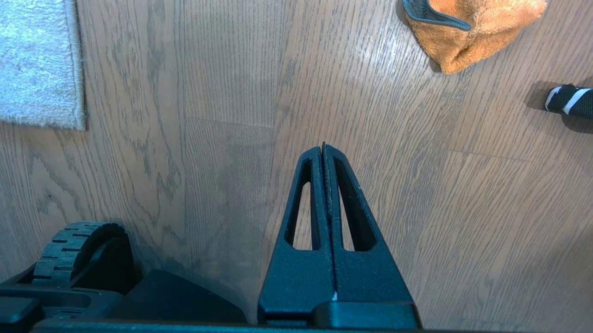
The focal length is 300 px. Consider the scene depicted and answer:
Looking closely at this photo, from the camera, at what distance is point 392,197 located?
1.494 feet

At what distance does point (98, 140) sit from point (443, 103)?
0.503 meters

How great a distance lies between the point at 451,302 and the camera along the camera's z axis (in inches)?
20.77

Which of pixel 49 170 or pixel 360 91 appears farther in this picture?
pixel 49 170

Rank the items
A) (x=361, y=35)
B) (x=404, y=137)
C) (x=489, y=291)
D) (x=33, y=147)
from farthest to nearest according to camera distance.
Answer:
(x=489, y=291) > (x=33, y=147) > (x=404, y=137) > (x=361, y=35)

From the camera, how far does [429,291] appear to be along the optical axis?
51.9 cm

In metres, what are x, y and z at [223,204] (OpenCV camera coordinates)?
(-0.115, 0.061, 0.475)

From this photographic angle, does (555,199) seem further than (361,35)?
Yes

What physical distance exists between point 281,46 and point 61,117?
32.9 cm

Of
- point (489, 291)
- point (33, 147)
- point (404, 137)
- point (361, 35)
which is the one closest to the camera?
point (361, 35)

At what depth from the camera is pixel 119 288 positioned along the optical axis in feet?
1.573

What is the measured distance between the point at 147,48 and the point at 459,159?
1.520 ft

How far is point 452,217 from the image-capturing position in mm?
464

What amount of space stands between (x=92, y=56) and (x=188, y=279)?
386 millimetres

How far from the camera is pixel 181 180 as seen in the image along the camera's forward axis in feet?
1.521

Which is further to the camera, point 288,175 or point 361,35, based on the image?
point 288,175

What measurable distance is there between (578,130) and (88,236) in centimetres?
70.8

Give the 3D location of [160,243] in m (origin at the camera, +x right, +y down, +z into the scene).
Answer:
(-0.231, 0.132, 0.508)

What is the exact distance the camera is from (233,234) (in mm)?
494

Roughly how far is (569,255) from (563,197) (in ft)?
0.381

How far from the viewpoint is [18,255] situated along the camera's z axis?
1.746 feet

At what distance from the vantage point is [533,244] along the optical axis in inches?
18.85

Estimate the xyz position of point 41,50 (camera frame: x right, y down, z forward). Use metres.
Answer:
(-0.338, -0.155, 0.393)
